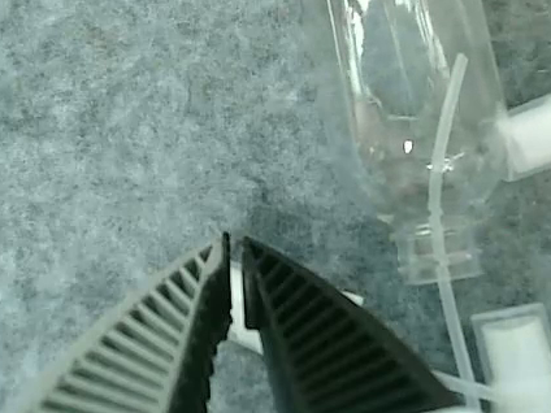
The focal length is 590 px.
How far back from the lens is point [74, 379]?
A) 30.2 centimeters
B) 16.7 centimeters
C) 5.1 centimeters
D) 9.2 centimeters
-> D) 9.2 centimeters
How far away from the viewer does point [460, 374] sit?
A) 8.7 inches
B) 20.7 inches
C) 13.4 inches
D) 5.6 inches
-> D) 5.6 inches
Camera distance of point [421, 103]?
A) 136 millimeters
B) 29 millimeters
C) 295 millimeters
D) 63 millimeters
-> A) 136 millimeters
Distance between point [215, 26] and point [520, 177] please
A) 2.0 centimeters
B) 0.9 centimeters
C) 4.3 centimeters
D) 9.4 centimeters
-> D) 9.4 centimeters
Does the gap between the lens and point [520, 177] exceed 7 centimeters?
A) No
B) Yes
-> B) Yes
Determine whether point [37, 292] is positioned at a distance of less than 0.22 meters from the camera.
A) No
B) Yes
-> B) Yes
